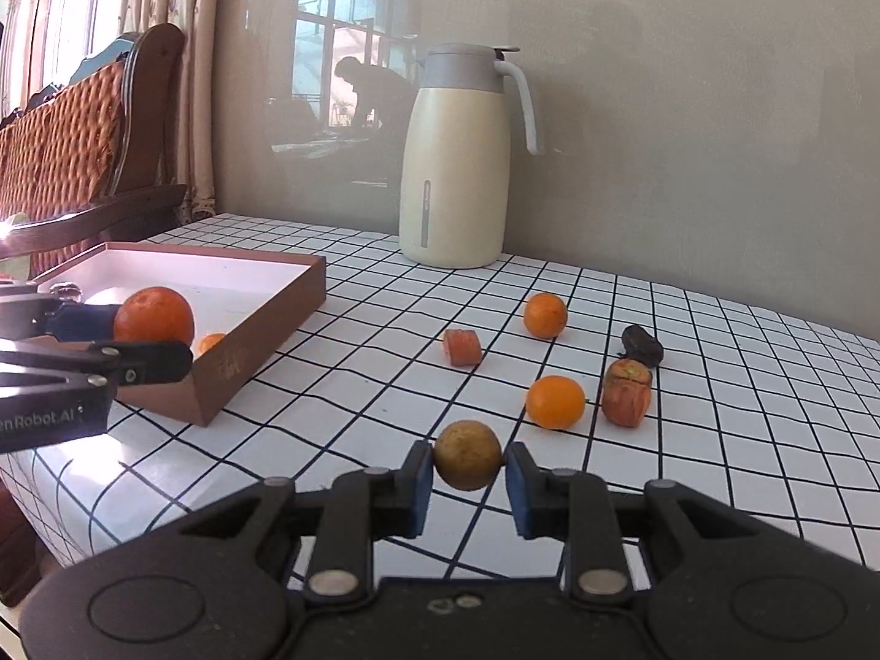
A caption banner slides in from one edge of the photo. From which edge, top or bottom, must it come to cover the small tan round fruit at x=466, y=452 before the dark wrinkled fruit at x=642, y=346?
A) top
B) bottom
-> B
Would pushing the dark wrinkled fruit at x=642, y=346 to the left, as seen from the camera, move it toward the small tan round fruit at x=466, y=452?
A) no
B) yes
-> B
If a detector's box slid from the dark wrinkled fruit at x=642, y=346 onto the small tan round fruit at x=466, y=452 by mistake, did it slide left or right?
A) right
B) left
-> B
